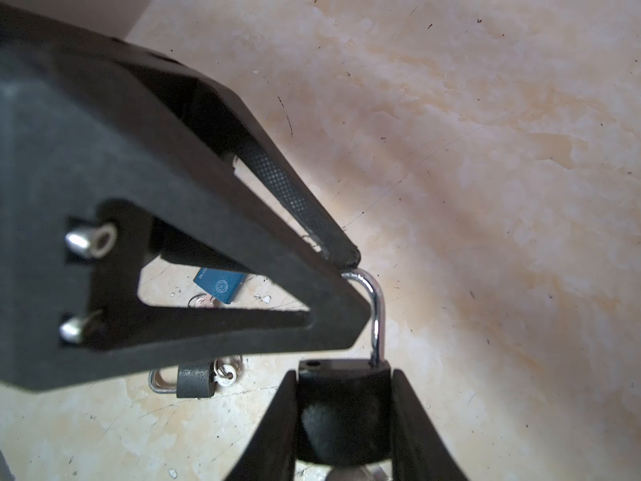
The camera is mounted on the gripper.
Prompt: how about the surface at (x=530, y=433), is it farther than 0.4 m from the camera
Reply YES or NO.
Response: NO

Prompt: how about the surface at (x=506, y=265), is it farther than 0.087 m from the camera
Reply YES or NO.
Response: YES

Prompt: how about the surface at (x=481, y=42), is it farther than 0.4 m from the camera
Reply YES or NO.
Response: NO

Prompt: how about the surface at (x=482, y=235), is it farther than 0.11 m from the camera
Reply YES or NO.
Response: YES

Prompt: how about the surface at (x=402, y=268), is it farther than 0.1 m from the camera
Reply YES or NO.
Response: YES

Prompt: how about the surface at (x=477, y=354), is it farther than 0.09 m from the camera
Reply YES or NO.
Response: YES

